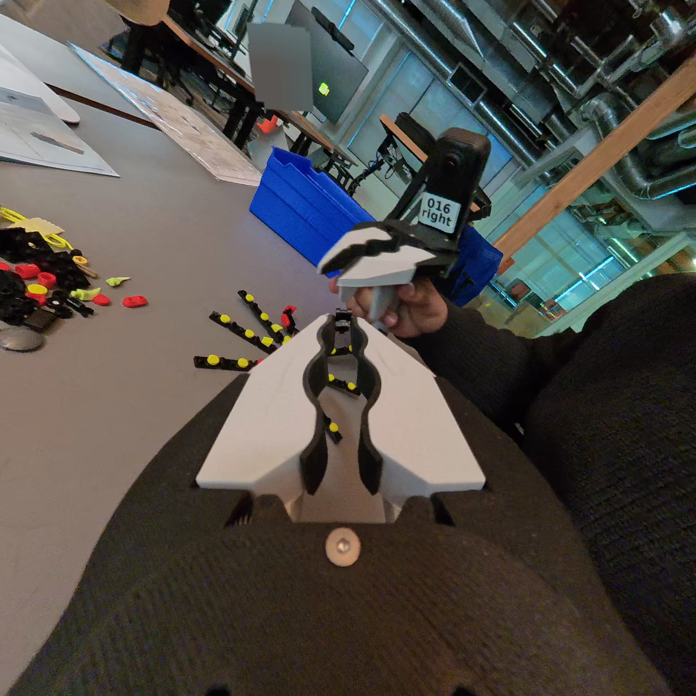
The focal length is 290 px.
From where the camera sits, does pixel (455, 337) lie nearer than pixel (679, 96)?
yep
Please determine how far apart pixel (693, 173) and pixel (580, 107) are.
4.2 ft
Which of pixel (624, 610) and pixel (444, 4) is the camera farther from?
pixel (444, 4)
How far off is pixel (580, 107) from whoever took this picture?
10.0 ft
